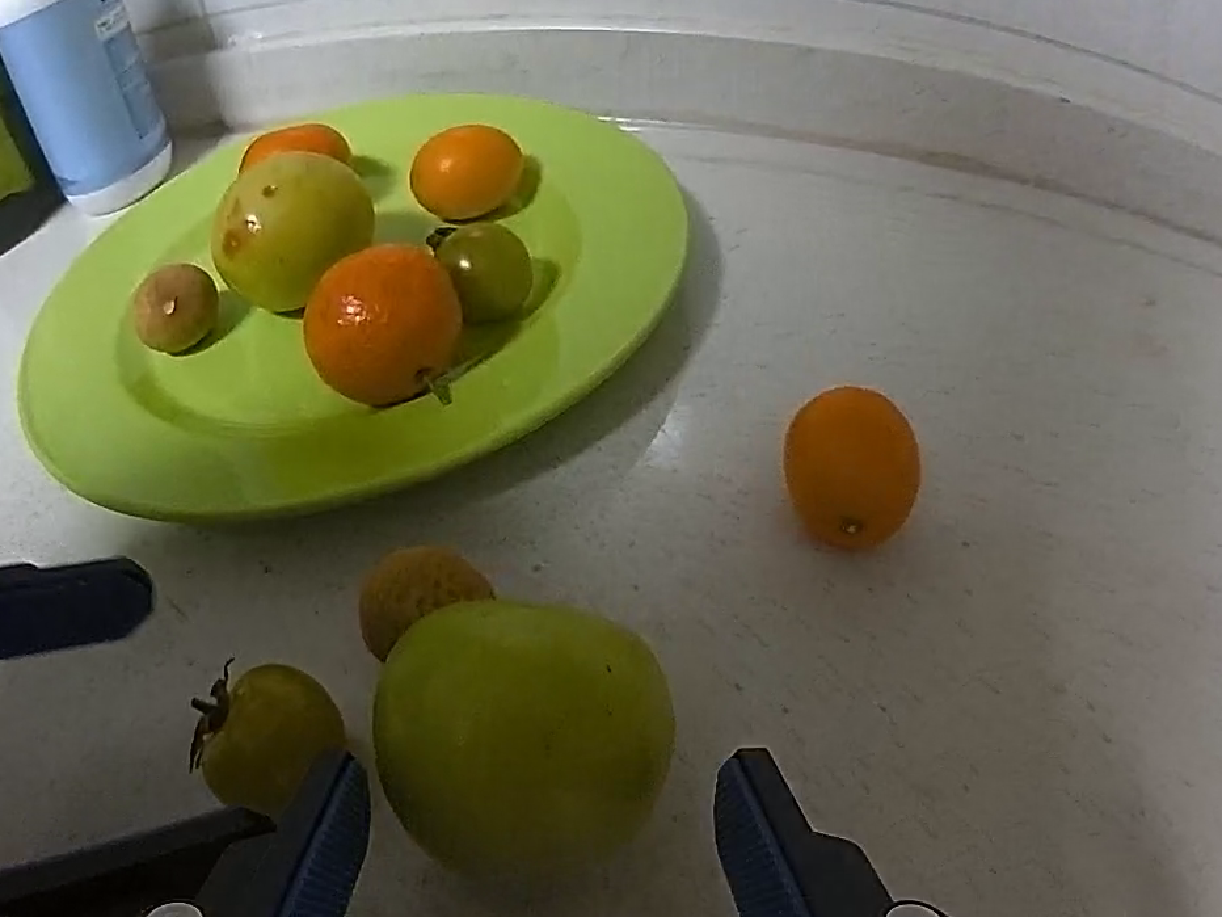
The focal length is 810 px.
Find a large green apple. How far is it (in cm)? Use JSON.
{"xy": [525, 736], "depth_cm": 10.9}
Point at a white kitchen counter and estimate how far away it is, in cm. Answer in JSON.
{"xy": [1121, 566], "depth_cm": 16.4}
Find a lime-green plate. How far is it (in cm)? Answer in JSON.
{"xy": [610, 329], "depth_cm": 19.6}
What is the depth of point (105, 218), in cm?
31.8
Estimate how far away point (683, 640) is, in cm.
16.6
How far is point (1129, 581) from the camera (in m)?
0.161
